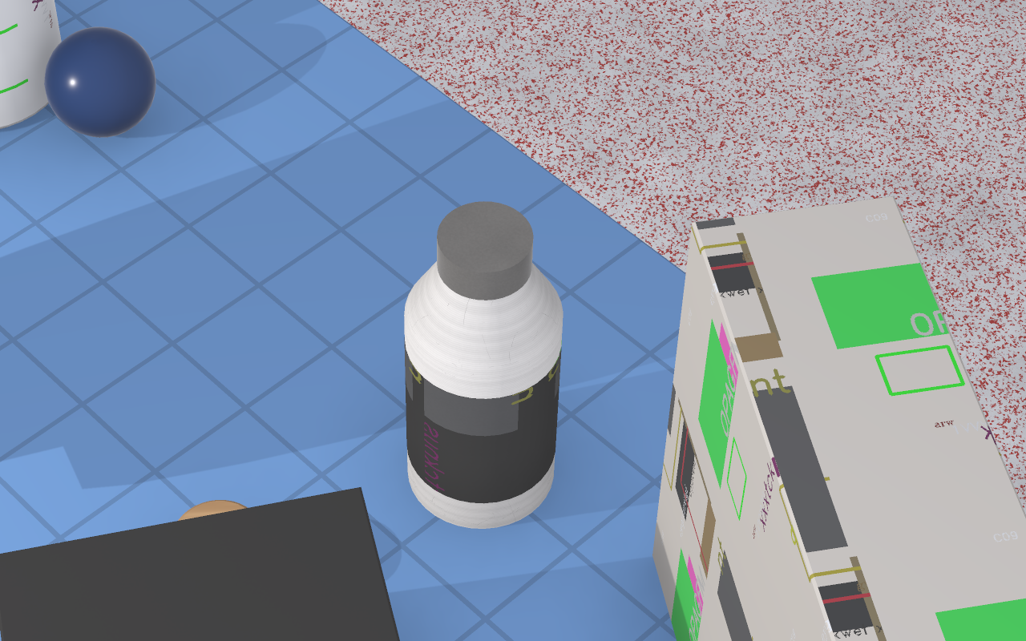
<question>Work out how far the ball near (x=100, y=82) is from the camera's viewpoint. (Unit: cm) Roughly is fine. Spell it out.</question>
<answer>eighty-eight centimetres</answer>
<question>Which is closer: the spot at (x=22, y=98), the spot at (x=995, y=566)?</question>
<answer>the spot at (x=995, y=566)</answer>
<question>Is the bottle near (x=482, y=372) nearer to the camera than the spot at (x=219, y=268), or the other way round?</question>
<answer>the bottle near (x=482, y=372)</answer>
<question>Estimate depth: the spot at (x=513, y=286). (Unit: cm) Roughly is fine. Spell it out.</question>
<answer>seventy-two centimetres</answer>
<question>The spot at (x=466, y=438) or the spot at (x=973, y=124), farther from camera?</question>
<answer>the spot at (x=973, y=124)</answer>
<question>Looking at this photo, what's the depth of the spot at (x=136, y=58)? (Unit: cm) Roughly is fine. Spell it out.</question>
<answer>eighty-nine centimetres</answer>
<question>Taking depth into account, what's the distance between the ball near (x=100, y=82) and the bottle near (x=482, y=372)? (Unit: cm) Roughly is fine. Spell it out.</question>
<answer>twenty-four centimetres</answer>
